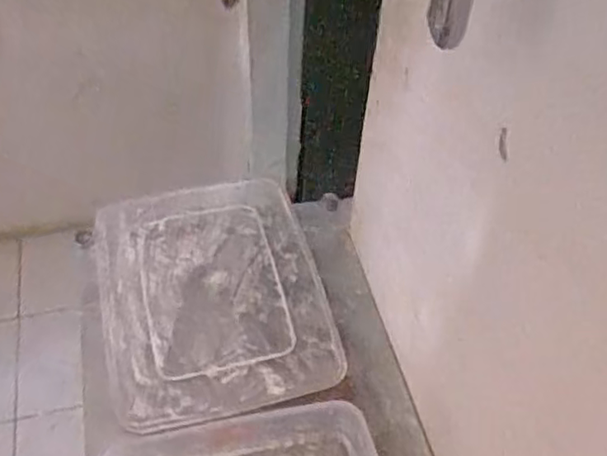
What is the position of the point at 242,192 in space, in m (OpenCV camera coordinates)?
(-0.094, -0.055, 0.963)

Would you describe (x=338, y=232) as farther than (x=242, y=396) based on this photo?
Yes

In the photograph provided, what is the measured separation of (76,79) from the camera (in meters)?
1.37

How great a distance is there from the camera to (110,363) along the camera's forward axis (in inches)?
30.32

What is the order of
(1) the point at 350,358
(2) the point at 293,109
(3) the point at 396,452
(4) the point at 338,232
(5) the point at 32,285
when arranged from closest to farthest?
(3) the point at 396,452
(1) the point at 350,358
(4) the point at 338,232
(2) the point at 293,109
(5) the point at 32,285

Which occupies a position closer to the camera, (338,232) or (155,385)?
(155,385)

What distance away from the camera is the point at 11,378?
1676mm

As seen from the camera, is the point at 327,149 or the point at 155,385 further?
the point at 327,149

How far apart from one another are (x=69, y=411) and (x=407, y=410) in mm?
1109

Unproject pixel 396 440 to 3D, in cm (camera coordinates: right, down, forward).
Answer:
(10.8, 24.8, 73.7)

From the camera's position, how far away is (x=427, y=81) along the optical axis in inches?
26.07

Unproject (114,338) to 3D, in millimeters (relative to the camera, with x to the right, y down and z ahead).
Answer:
(-235, 136, 783)

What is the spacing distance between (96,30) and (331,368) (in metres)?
0.86

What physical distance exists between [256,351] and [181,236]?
0.20m

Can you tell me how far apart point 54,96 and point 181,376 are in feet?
2.89

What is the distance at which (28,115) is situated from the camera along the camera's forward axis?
4.701ft

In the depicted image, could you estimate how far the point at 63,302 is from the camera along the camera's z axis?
1710 millimetres

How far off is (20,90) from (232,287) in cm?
85.5

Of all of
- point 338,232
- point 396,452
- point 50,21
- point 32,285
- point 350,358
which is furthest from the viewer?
point 32,285

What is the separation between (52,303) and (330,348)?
1.16 metres

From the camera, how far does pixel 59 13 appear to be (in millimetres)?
1274

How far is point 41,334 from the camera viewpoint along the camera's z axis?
170.6 centimetres

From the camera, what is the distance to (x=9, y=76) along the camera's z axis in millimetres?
1370
